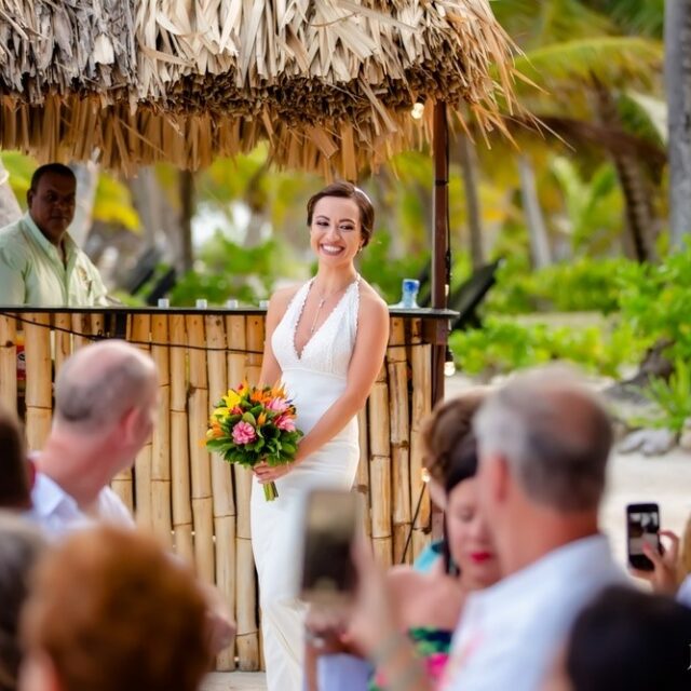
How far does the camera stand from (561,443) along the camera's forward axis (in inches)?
145

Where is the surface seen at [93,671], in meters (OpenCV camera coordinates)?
(-0.33, 0.43, 2.93)

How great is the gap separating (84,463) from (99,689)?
1852mm

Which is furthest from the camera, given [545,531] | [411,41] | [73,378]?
[411,41]

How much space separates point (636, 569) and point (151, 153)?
7.65 meters

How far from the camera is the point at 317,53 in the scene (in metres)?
8.72

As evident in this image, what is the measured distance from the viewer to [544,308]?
4725 cm

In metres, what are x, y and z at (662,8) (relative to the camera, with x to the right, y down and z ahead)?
(5.19, -5.53, 36.73)

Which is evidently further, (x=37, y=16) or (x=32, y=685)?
(x=37, y=16)

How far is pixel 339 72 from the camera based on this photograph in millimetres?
8679

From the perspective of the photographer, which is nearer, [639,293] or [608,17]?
[639,293]

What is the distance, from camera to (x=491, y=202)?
68.6 m

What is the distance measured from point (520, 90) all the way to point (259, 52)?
2547cm

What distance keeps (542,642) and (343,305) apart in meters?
4.87

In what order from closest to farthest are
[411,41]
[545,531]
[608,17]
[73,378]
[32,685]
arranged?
[32,685]
[545,531]
[73,378]
[411,41]
[608,17]

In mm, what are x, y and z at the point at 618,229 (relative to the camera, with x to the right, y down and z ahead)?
(7646, -3255, 62844)

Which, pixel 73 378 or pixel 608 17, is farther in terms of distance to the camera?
pixel 608 17

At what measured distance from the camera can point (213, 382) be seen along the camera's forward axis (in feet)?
30.9

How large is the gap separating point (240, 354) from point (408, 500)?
0.94 metres

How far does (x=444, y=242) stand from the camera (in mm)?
9355

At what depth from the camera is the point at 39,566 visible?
10.7 ft

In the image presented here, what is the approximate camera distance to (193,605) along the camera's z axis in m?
3.08

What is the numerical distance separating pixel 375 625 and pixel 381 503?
5.71 m
